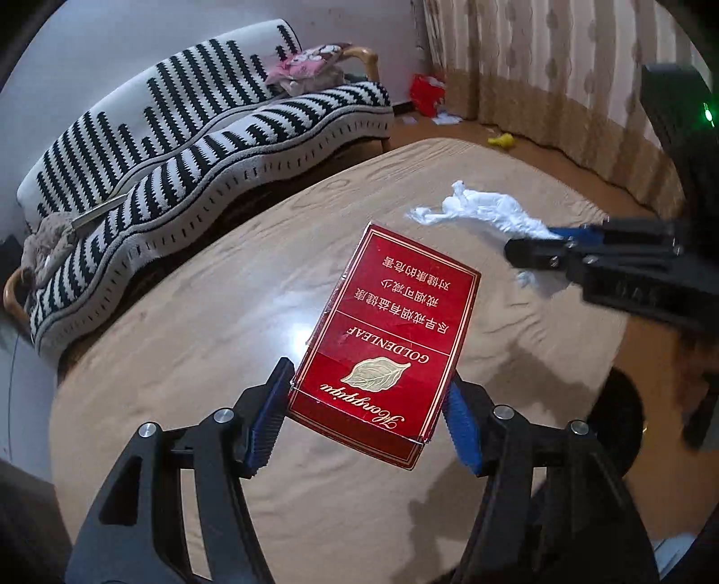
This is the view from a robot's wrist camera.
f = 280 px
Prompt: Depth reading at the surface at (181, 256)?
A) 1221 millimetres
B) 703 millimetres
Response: B

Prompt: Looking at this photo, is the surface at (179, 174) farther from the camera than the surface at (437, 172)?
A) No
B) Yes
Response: B

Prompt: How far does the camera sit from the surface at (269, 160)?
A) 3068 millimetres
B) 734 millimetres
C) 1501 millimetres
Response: B

